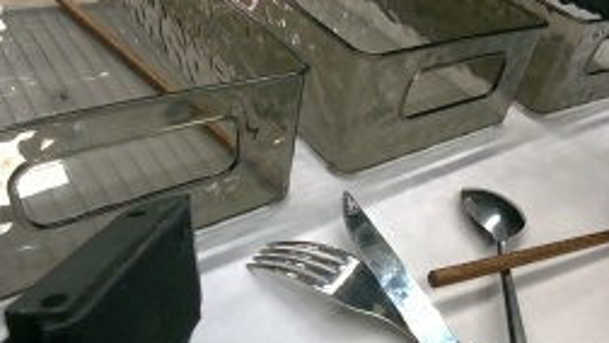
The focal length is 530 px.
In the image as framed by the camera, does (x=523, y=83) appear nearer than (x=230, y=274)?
No

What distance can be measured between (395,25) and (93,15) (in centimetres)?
23.2

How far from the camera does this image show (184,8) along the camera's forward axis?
0.319 m

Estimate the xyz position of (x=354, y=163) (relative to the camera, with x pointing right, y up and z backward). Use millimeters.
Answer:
(28, 5, -289)

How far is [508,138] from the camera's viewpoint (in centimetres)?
34.9

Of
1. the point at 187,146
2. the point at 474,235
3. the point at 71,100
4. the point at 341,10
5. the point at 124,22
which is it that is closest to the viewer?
the point at 474,235

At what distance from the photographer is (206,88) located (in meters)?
0.203

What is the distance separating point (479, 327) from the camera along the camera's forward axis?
0.224 metres

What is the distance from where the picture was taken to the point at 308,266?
22.4 centimetres

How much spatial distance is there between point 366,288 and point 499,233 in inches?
3.61

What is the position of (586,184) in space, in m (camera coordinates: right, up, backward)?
(0.181, -0.008, -0.318)

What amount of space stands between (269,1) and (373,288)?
17.0 cm

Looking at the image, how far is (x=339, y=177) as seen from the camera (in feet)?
0.966

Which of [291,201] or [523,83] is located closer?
[291,201]

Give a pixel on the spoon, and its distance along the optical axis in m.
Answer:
(494, 221), 0.274 m

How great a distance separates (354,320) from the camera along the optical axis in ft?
0.725

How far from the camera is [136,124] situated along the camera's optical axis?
19.6 centimetres

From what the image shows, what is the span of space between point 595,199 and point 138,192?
10.39 inches
